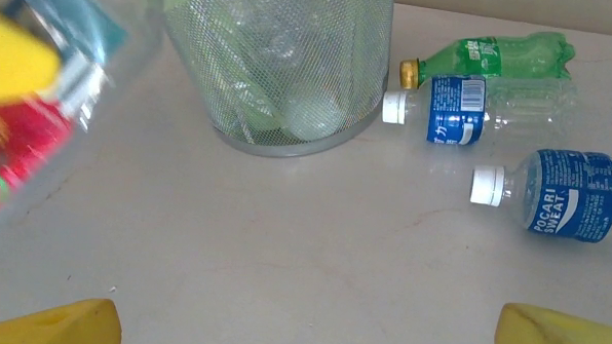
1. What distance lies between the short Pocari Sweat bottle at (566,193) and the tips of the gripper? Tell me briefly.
24.9 centimetres away.
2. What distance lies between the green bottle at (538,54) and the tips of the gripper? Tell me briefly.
39.2 centimetres away.
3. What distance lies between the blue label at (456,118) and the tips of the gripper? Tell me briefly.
30.0 centimetres away.
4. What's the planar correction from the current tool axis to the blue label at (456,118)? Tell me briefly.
Shift 12.9 centimetres right and 3.9 centimetres down.
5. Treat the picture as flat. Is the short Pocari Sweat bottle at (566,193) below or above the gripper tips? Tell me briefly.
In the picture, the short Pocari Sweat bottle at (566,193) is above the gripper tips.
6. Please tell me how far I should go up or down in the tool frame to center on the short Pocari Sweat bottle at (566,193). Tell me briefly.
You'd move 5.8 centimetres down.
